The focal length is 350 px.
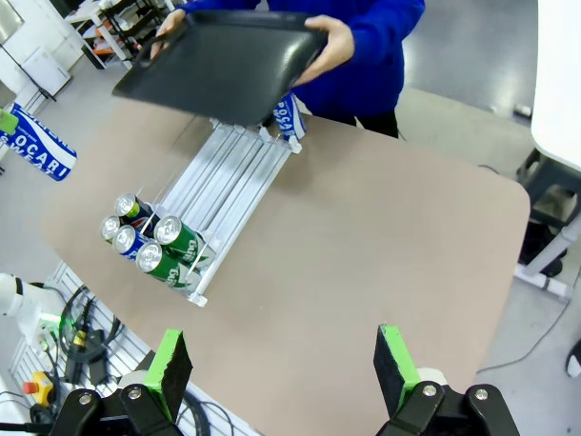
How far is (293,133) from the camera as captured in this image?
684mm

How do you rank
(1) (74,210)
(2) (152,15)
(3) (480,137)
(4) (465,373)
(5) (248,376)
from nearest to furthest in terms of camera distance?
(4) (465,373) → (5) (248,376) → (1) (74,210) → (3) (480,137) → (2) (152,15)

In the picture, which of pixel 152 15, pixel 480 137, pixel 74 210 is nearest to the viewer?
pixel 74 210

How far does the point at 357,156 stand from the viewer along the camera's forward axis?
26.21 inches

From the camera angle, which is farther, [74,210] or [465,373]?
[74,210]

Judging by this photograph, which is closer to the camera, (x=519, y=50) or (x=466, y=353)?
(x=466, y=353)

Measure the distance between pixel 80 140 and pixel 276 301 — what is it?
8.250ft

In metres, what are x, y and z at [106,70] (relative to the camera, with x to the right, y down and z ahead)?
(-1.738, -1.412, 2.779)

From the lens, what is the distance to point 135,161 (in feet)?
2.92

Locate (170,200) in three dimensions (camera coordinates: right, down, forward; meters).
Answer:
(-0.278, -0.042, 0.771)

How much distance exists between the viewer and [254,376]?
0.56 m

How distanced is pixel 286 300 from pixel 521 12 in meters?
2.56

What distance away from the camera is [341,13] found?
1.904 ft

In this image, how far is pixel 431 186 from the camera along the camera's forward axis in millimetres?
575

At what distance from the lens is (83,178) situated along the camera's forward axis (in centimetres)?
99.6

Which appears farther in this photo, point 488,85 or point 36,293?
point 488,85

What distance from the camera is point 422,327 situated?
48.6 cm

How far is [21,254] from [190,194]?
7.388 ft

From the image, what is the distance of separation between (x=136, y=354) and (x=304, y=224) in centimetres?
46.1

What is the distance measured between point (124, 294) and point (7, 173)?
3.51m

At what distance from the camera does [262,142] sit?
0.77 m

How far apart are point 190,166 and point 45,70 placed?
3.44 metres

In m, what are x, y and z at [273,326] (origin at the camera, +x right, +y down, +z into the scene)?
(-0.029, 0.191, 0.593)
